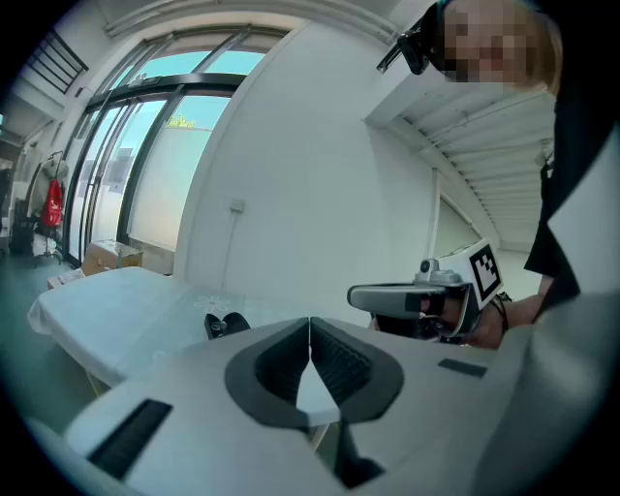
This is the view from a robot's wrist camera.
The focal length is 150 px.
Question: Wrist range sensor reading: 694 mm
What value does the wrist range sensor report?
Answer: 694 mm

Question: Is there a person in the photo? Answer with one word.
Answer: Yes

Question: Find the distance between the point at (224, 325) and point (277, 172). Report lengths in centimeters. Answer in JSON.
Answer: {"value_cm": 96.2}

Question: Depth ordering question: point (305, 232) in front of the point at (224, 325) relative to the camera? Answer in JSON.
Answer: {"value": false}

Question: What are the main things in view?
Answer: Gripper jaws, covered table, person, glass doors, cardboard box, hanging red item, handheld device with a black-and-white marker

Question: In this picture, how far from the camera is point (220, 223) in centimeters? Answer in JSON.
Answer: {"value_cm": 89.3}

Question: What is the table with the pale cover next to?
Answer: A white wall

